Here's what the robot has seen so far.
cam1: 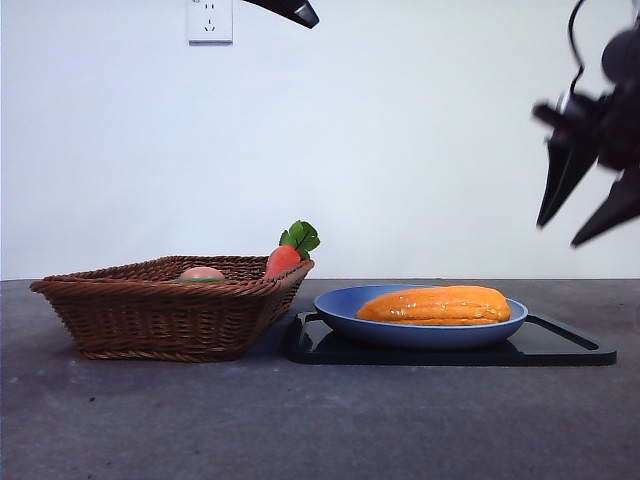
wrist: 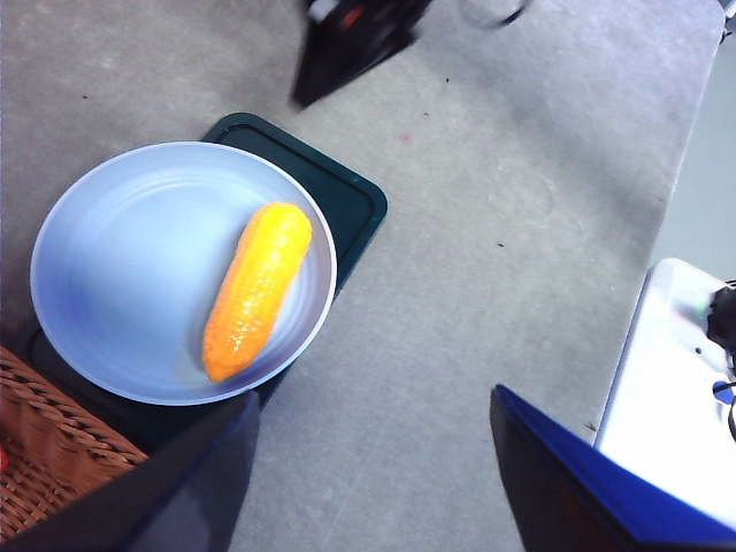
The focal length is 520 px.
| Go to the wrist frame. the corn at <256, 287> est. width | 4.4 centimeters |
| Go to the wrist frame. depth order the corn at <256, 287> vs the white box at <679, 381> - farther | the white box |
